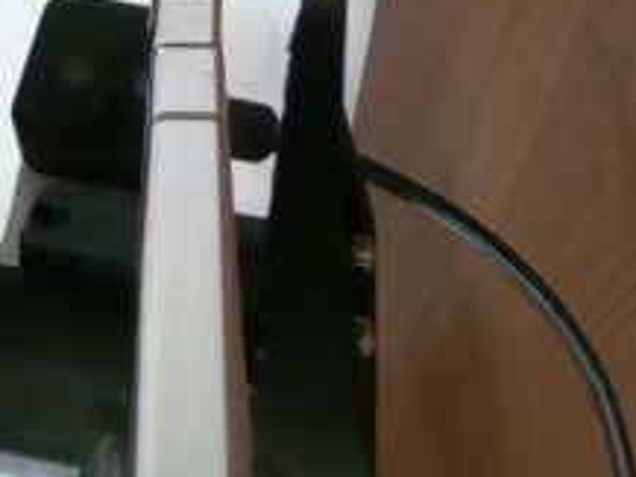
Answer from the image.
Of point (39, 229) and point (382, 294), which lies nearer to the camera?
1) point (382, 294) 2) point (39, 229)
2
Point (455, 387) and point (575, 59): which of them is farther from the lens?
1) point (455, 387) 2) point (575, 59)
1
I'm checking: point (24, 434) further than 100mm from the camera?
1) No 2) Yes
2
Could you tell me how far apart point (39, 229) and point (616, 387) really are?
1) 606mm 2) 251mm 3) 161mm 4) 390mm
4
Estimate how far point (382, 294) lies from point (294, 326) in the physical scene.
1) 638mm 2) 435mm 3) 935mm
1
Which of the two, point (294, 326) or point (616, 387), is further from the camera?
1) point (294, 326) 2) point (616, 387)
2
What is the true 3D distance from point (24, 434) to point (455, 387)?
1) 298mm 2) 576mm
2
